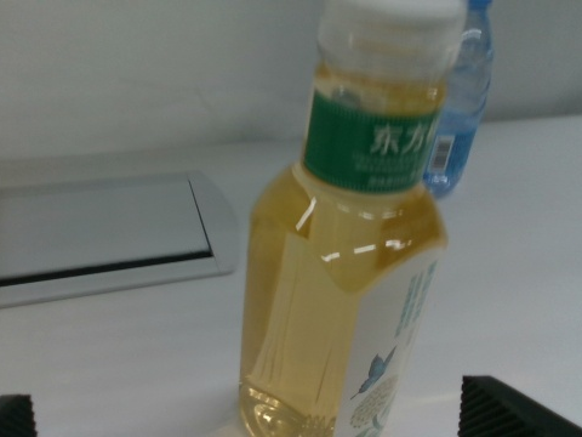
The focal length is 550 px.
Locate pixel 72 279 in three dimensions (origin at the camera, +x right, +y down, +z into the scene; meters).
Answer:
(-0.132, 0.037, 0.328)

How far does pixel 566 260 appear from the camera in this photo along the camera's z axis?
0.36 meters

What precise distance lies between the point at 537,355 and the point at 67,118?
35.0 centimetres

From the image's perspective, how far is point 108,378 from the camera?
280 millimetres

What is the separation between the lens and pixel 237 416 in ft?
0.88

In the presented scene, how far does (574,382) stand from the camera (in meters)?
0.29

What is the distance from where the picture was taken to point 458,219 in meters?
0.39

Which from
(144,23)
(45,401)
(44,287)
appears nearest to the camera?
(45,401)

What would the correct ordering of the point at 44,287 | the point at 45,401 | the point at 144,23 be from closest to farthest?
the point at 45,401
the point at 44,287
the point at 144,23

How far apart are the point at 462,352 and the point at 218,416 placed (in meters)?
0.13

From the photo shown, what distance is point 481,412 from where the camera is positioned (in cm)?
10.1

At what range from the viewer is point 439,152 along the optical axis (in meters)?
0.40

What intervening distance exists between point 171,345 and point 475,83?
26.4 cm

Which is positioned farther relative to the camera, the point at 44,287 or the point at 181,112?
the point at 181,112

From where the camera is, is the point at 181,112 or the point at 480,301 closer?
the point at 480,301

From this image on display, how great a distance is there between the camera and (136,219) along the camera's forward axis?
0.36 meters

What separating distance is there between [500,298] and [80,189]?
285mm

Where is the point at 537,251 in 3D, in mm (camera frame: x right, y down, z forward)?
(161, 22, 367)

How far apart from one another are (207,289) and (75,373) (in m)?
0.09

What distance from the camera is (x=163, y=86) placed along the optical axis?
41.7 cm

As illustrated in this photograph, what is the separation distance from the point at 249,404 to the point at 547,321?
0.593 ft

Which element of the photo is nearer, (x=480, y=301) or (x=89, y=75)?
(x=480, y=301)

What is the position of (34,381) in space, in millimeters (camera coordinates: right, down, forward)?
(-130, 83, 275)
